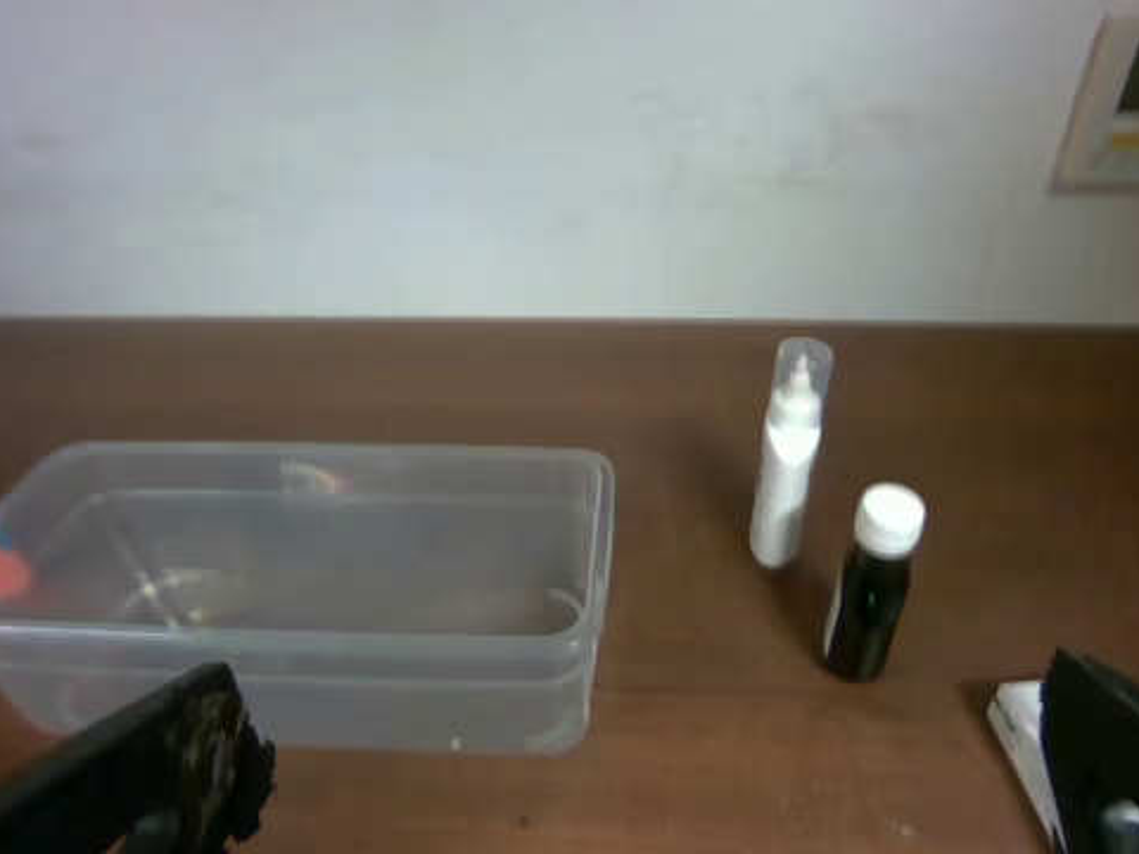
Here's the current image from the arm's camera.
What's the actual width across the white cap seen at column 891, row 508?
Around 0.030m.
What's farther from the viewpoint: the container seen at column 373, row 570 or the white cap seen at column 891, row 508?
The container.
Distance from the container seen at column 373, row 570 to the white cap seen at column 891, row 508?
Around 0.310m.
